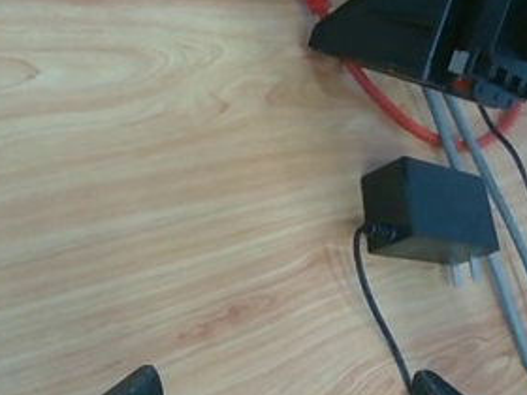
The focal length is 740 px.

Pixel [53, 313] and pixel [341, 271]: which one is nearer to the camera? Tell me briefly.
Pixel [53, 313] is the nearer one.
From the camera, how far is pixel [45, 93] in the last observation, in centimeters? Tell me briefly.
28.8 centimeters.
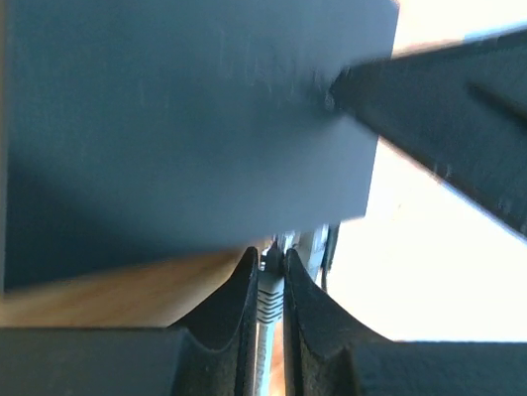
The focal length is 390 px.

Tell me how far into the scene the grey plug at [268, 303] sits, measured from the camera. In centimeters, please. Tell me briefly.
Looks like 14.6 centimeters.
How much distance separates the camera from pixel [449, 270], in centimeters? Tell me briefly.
The camera is 50.6 centimeters from pixel [449, 270].
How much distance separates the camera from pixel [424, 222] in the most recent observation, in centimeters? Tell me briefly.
Roughly 41.7 centimeters.
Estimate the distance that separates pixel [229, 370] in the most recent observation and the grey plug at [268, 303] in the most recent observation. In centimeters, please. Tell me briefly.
My estimate is 8.6 centimeters.
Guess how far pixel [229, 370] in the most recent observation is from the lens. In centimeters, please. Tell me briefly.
About 6.1 centimeters from the camera.
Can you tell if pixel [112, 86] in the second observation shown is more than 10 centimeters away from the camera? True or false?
false
